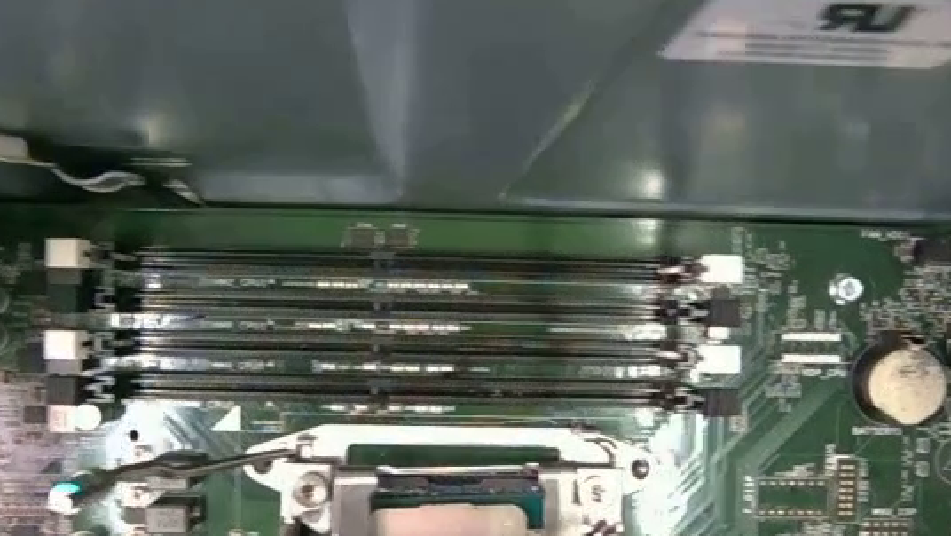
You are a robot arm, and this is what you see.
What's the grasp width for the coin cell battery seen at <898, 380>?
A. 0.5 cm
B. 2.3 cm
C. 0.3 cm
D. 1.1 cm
B.
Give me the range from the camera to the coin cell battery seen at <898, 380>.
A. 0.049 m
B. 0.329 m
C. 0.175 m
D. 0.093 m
C.
